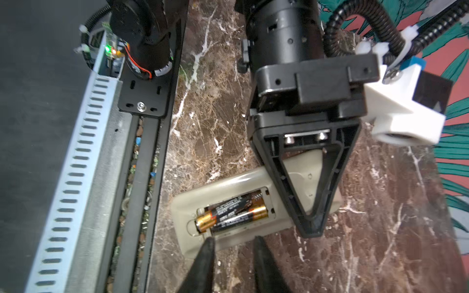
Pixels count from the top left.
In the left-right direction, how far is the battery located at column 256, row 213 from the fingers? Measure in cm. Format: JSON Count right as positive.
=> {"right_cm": 2.0}
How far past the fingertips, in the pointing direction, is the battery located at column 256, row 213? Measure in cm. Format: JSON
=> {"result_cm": 3.0}
